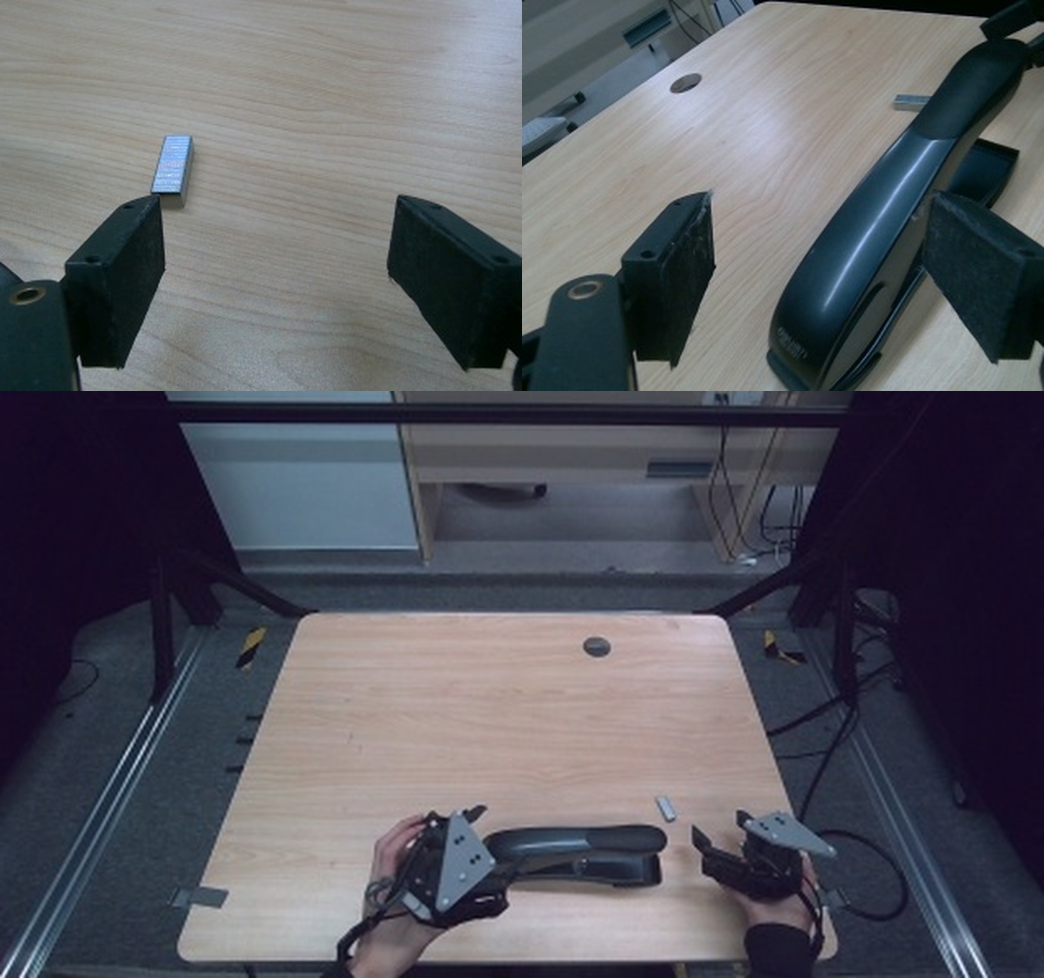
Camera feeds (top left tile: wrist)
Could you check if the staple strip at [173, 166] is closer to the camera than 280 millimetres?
yes
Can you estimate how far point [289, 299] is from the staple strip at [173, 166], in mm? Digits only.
72
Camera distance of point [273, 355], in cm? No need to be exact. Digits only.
11
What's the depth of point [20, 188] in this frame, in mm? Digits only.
152
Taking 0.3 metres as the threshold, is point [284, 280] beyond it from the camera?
no
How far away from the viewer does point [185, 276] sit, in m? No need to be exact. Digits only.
0.13
